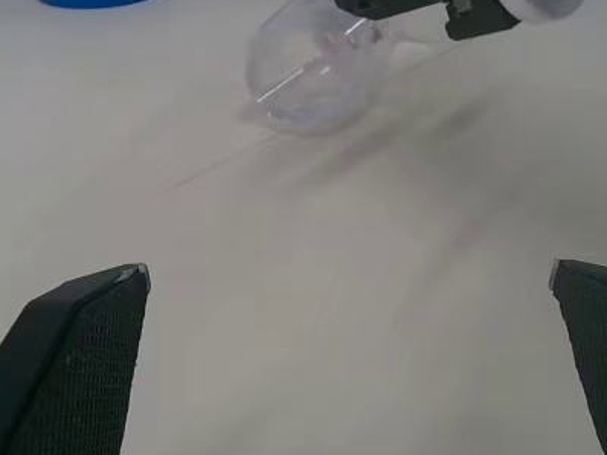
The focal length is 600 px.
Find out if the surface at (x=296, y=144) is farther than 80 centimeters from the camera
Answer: no
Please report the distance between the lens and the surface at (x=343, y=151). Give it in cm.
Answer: about 31.5 centimeters
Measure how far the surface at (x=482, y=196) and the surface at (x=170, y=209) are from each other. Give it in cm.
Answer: about 14.5 centimeters
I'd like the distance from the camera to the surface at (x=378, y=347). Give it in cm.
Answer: about 20.9 centimeters
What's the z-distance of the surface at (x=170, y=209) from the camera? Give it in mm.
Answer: about 273 millimeters
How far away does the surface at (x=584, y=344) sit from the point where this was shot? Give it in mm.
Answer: about 92 millimeters
